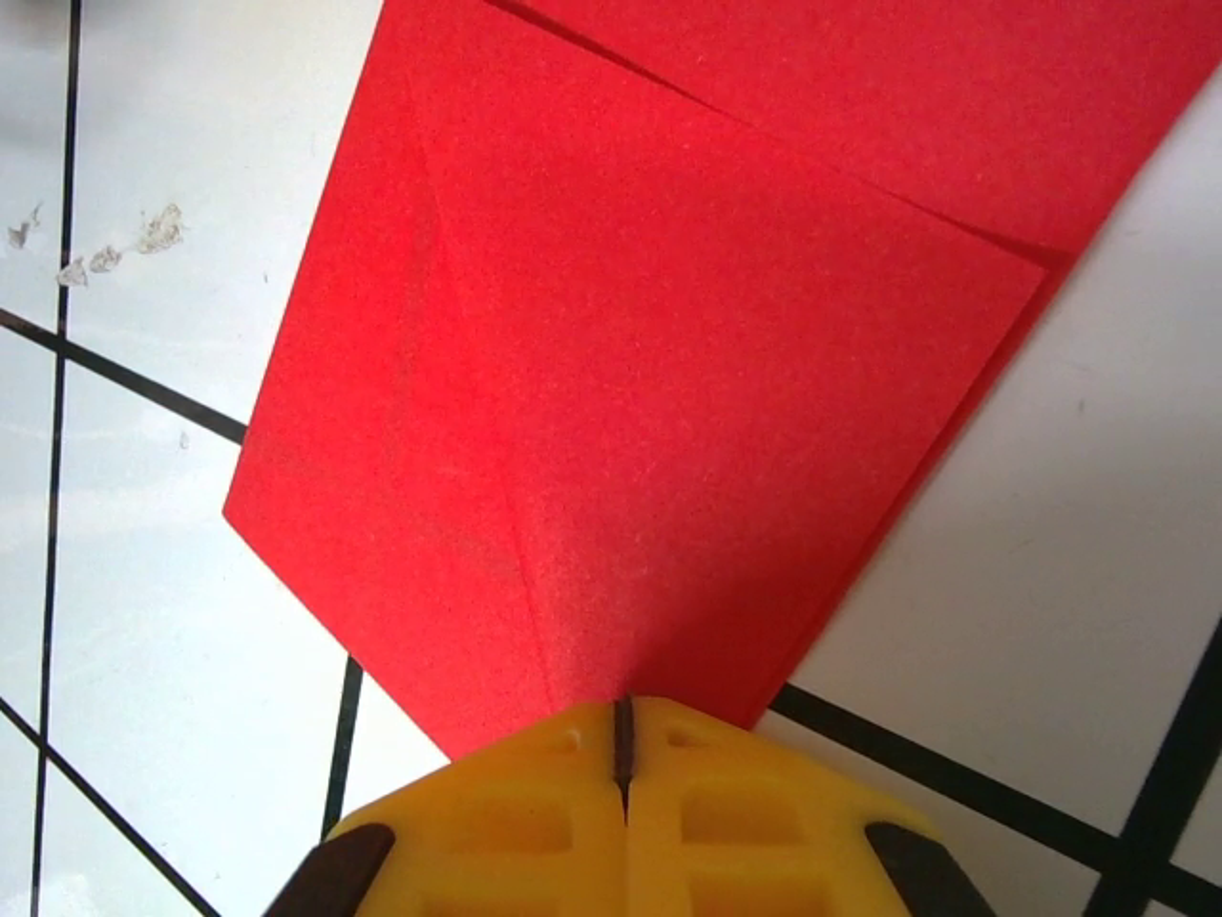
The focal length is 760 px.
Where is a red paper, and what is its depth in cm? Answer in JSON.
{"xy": [621, 367], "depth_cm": 8.9}
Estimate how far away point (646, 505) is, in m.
0.089
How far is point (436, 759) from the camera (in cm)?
11.4
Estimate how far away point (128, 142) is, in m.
0.140
